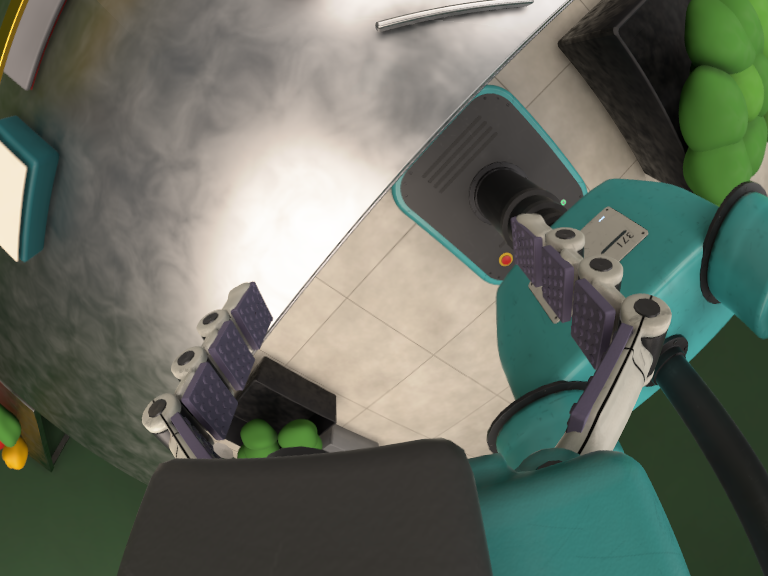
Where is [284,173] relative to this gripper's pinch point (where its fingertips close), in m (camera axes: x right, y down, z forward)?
(-0.098, -0.105, 0.166)

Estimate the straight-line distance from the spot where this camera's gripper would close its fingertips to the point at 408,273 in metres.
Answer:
1.200

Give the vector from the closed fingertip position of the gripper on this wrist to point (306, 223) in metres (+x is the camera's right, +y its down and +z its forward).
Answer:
(-0.080, -0.059, 0.194)

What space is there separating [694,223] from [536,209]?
0.372 meters

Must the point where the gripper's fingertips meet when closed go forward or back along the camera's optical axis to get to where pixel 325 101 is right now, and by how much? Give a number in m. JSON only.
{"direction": "forward", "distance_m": 0.132}

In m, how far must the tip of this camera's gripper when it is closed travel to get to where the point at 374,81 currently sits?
0.218

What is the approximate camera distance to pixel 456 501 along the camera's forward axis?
1.9 centimetres

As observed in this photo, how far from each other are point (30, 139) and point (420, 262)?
4.055ft

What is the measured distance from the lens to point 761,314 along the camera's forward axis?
0.198 m

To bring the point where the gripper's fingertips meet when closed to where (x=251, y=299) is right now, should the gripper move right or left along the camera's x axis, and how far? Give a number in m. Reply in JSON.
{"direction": "left", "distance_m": 0.058}

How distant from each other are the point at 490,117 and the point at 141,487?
2.463 metres

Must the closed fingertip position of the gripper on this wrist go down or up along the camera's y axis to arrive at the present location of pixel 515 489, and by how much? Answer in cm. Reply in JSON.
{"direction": "down", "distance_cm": 3.4}

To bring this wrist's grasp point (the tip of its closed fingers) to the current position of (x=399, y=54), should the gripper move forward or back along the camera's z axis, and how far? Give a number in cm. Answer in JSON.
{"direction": "forward", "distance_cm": 11.1}

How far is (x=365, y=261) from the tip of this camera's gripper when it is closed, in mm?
1170

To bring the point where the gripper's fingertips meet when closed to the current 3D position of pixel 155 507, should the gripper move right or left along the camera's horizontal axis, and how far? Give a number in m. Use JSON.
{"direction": "left", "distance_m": 0.021}

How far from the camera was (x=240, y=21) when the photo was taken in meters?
0.233

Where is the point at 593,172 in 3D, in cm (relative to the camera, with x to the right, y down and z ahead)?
(82.5, -45.5, 112.7)

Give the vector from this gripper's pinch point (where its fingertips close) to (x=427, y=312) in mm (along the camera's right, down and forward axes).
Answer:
(184, 111, 1293)

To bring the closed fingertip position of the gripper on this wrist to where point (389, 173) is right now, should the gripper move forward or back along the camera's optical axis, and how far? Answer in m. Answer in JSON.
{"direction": "forward", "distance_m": 0.170}

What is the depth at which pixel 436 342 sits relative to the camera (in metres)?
1.530
